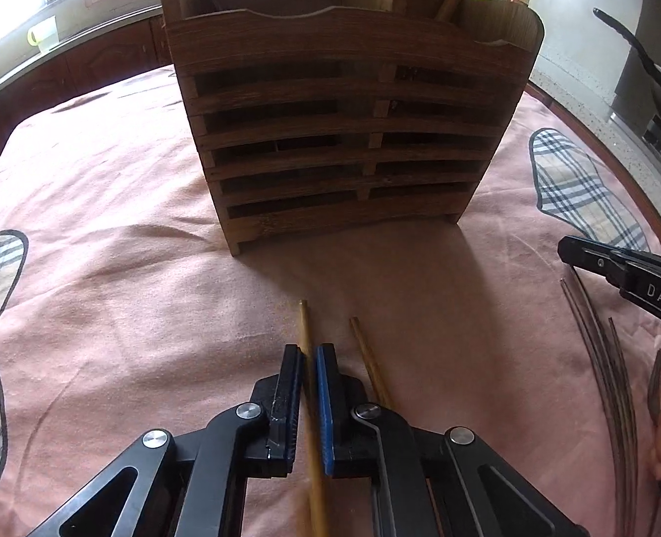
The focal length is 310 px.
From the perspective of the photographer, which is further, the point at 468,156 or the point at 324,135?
the point at 468,156

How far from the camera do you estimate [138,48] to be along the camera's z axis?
0.71 metres

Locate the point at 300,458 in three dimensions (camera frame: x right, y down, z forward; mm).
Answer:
(-10, 74, 102)

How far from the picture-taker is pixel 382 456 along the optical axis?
0.207 ft

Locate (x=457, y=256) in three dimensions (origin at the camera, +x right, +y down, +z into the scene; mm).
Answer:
(72, -7, 164)

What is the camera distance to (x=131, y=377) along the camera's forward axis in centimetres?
10.7

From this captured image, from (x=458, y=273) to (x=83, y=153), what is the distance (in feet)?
1.02

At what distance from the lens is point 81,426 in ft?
0.29

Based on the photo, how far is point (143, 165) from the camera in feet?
0.60

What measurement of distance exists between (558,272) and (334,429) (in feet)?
0.61

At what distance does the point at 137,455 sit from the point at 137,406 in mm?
59

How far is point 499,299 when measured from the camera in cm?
15.1

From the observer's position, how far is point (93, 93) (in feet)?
0.91

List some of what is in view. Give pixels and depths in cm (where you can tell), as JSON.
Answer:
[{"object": "wooden slatted utensil holder", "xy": [345, 132], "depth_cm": 11.0}, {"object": "wooden chopstick", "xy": [314, 446]}]

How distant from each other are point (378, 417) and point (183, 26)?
12.5 cm

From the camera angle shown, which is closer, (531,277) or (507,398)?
(507,398)

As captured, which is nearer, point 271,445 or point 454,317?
point 271,445

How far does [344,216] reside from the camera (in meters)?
0.15
